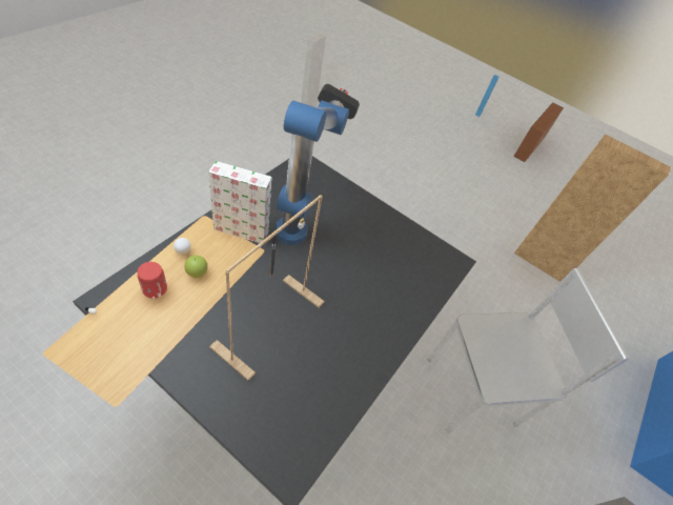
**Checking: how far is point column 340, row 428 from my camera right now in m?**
From the lens, point column 340, row 428 is about 1.24m away.

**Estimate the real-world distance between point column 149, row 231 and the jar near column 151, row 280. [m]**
distance from point column 149, row 231 to the jar near column 151, row 280 is roughly 1.50m

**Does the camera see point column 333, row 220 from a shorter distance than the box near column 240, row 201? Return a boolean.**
false

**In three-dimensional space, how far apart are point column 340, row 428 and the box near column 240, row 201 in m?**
Taking depth into account, point column 340, row 428 and the box near column 240, row 201 are 0.78m apart.

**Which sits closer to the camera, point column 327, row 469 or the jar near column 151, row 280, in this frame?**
Between point column 327, row 469 and the jar near column 151, row 280, the one more in the foreground is the jar near column 151, row 280.

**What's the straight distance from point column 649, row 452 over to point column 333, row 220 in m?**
In the real scene, point column 649, row 452 and point column 333, row 220 are separated by 1.98m, point to point.

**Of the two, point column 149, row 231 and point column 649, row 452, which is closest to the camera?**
The nearer to the camera, of point column 149, row 231 and point column 649, row 452, is point column 649, row 452.

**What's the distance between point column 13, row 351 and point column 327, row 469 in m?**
As the crow flies, point column 13, row 351 to point column 327, row 469 is 1.61m.

